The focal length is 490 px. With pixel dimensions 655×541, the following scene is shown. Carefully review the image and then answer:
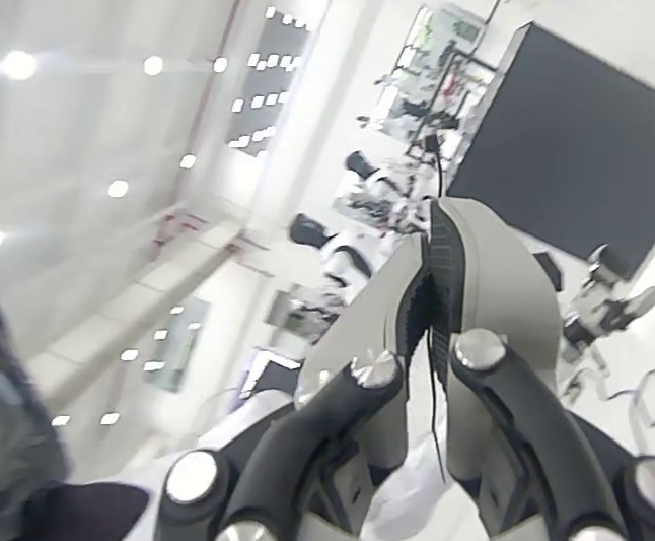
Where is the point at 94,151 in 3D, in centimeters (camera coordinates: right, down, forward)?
(-247.4, -130.3, 563.6)

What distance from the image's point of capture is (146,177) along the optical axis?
6.622 meters

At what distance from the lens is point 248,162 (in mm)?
7451

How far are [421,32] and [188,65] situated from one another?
10.082 feet

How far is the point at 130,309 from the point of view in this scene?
6318 millimetres

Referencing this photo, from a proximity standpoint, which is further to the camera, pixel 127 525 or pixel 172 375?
pixel 172 375

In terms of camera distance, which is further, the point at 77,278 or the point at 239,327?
the point at 239,327

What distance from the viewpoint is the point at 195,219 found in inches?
293.26

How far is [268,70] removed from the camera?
22.990ft

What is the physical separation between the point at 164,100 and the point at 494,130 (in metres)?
5.483

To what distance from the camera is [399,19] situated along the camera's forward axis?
6323 millimetres

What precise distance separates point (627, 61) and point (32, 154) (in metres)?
5.206

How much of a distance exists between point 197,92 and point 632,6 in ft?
17.710

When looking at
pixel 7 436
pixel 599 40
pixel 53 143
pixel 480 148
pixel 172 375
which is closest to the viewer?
pixel 7 436

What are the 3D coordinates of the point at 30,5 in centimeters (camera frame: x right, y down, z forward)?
(-248.5, -222.5, 425.4)

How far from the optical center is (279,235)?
7.622 metres

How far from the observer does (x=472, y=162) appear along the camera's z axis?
1.843 metres

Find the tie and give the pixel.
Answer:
[435,419]
